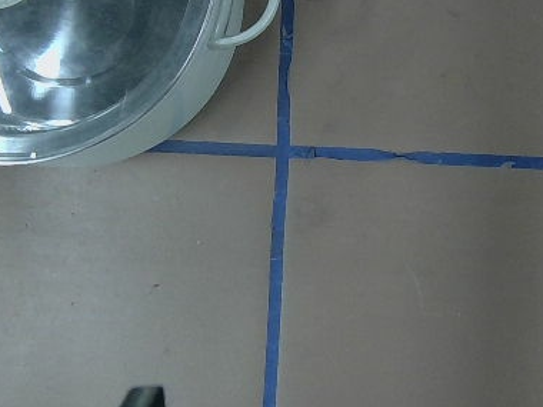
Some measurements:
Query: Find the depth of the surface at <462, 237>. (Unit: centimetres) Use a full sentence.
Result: The depth of the surface at <462, 237> is 51.5 centimetres.
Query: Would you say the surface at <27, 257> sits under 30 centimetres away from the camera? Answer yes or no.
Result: No.
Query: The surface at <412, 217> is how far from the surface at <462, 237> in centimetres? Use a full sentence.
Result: In the real scene, the surface at <462, 237> and the surface at <412, 217> are separated by 4.2 centimetres, point to point.
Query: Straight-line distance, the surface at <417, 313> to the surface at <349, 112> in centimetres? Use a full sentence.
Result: As the crow flies, the surface at <417, 313> to the surface at <349, 112> is 16.7 centimetres.
